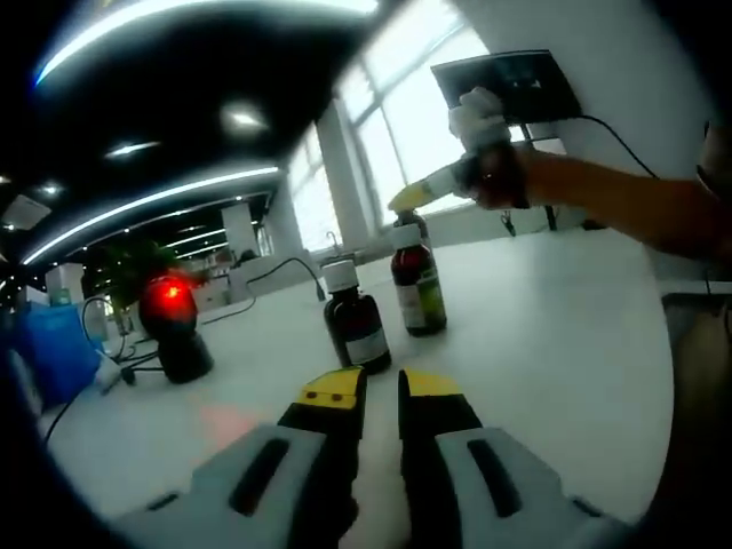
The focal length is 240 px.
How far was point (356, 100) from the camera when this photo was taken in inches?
87.67

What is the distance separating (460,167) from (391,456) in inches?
10.83

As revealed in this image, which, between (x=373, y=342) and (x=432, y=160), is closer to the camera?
(x=373, y=342)

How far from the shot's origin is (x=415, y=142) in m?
1.86

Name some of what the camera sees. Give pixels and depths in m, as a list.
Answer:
- white table (549, 343): 0.167 m
- bottle (416, 280): 0.248 m

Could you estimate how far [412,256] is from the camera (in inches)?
9.93

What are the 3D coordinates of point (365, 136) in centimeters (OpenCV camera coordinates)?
(-8.5, -139.2, 231.3)

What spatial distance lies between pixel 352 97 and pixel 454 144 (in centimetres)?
147.2

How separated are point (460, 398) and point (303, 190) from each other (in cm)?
432.2

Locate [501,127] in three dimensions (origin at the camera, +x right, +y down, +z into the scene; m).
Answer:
(0.149, -0.162, 0.218)

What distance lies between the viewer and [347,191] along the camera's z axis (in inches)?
106.64

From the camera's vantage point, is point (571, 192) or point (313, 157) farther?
point (313, 157)

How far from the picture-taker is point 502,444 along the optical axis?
51 mm

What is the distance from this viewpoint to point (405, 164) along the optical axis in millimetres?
2024

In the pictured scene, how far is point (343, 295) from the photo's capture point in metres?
0.20

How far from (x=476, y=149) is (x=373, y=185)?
7.706 feet

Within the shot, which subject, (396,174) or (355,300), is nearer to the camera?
(355,300)

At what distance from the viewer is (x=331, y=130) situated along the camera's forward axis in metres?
2.66
